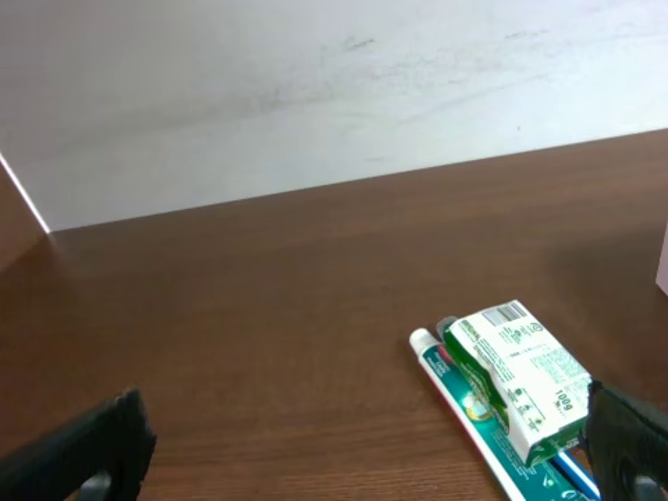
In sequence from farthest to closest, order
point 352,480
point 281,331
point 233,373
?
point 281,331, point 233,373, point 352,480

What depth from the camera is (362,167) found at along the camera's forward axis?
0.621m

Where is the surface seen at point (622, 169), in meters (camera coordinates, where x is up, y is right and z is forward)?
(0.093, 0.329, 0.487)

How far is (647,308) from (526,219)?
0.160 m

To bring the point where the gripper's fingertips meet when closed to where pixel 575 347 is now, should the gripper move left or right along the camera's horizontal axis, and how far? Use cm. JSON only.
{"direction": "right", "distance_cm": 15.9}

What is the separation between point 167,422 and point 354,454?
0.145m

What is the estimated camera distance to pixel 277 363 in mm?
359

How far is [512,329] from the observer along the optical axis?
26.1cm

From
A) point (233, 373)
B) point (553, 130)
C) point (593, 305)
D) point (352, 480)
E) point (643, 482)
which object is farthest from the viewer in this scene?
point (553, 130)

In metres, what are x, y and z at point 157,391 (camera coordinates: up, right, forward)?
(-0.111, -0.137, 0.365)

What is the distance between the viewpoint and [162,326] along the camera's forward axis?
1.445ft

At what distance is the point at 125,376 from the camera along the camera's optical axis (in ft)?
1.277

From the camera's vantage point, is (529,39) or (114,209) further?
(114,209)

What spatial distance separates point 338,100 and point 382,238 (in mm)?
206

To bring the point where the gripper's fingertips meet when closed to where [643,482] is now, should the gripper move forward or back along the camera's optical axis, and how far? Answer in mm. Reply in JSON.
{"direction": "back", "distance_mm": 21}

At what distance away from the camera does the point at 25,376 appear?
0.424 m

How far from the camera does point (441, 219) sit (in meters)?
0.485

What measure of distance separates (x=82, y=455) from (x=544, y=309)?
328mm

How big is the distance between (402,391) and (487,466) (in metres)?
0.075

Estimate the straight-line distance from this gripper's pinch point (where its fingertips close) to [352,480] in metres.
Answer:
0.192

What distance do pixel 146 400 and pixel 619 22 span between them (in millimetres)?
621

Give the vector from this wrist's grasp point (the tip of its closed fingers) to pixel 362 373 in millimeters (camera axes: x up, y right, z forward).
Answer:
(-55, 14, 233)

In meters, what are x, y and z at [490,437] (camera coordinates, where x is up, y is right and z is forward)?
(-0.104, 0.087, 0.243)

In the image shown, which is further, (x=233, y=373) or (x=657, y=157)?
(x=657, y=157)

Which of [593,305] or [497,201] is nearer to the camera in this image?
[593,305]

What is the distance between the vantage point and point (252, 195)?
25.99 inches

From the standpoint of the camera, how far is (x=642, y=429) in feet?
0.235
